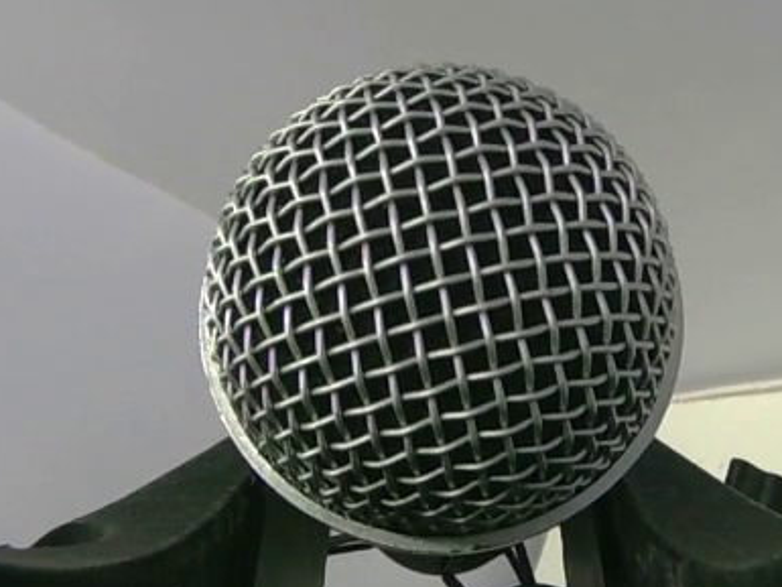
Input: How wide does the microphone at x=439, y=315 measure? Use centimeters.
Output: Just about 5.5 cm.
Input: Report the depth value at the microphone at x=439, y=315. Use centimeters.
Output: Depth: 7.8 cm.
